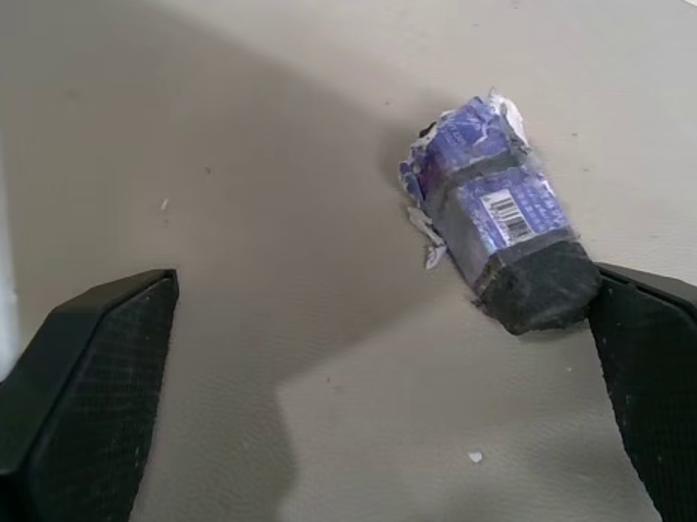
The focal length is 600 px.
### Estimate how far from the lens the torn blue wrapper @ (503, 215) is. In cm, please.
~9.2 cm.

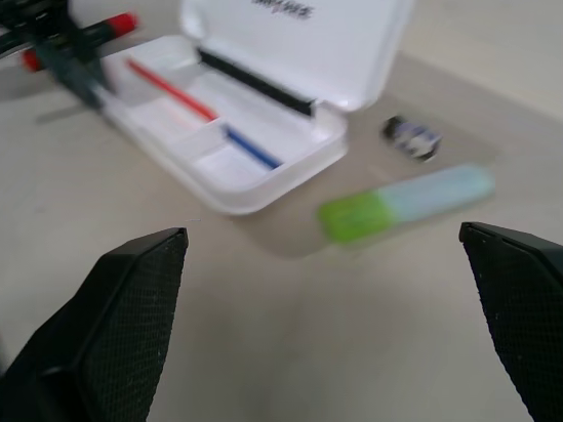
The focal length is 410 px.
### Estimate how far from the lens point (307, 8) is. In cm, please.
~27.4 cm.

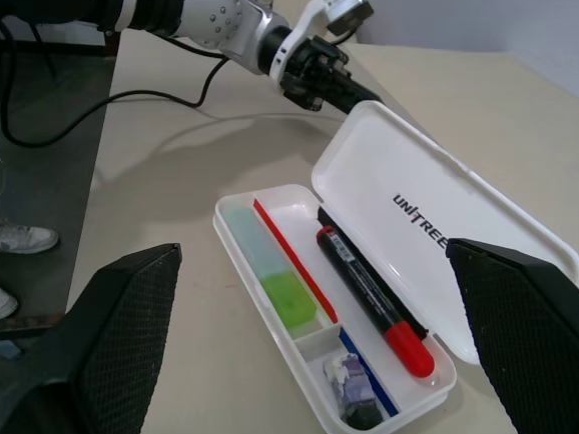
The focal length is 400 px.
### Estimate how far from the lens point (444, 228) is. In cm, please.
~25.3 cm.

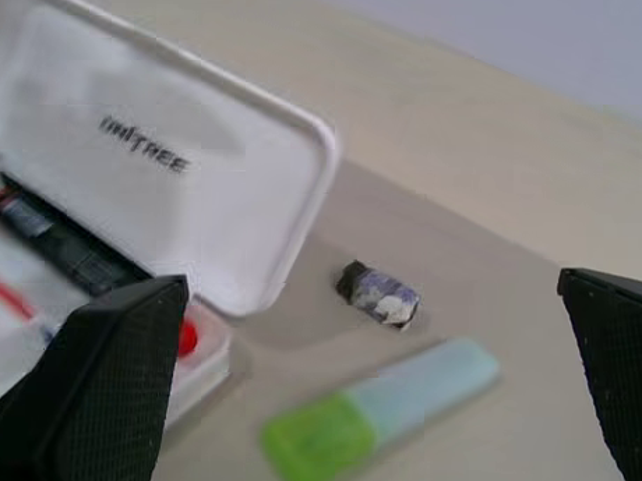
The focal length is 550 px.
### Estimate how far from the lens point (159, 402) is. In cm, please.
~8.7 cm.

